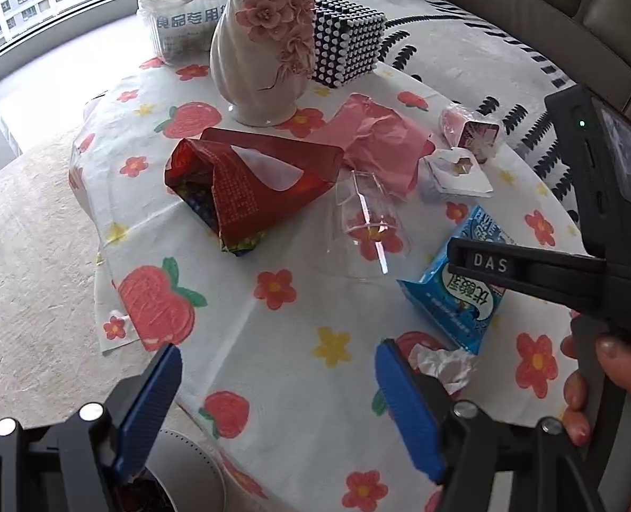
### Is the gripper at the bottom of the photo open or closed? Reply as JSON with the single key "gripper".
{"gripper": "open"}

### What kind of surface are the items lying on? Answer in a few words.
A table with a fruit-and-flower-print tablecloth

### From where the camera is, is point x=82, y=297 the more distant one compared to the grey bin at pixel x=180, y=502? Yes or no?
Yes.

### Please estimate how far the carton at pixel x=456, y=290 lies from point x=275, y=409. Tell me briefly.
It comes to 162 millimetres.

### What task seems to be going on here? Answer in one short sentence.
Someone seems to be clearing wrappers and other rubbish off the table into a bin.

